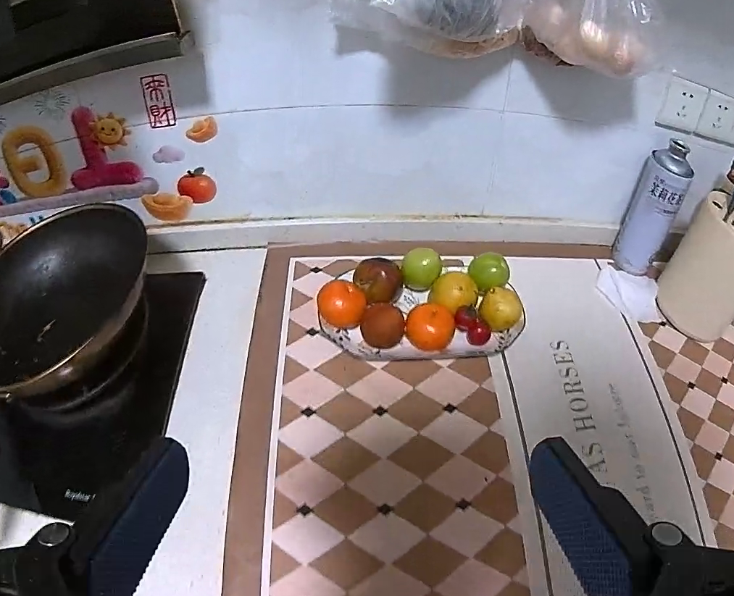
Please report the distance between the lens and pixel 695,225. Measure in centimeters. Reply in plain English.

Roughly 54.5 centimeters from the viewpoint.

Find out if pixel 686,258 is farther than 86 centimeters from the camera
Reply YES or NO.

NO

Work out which of pixel 487,31 and pixel 482,395 is closer to the camera. Reply in plain English.

Pixel 487,31 is closer to the camera.

Could you estimate how far pixel 666,233 is from the camera, in centimeters? Reply in plain English.

Approximately 62.4 centimeters.

Could you estimate how far pixel 532,75 is from the camera, in centimeters? Reply in plain English.

Its depth is about 52.5 centimeters.

Tell me the distance from the viewpoint to pixel 479,269. Measure in centimeters. Reply in plain English.

I'd say 59.2 centimeters.

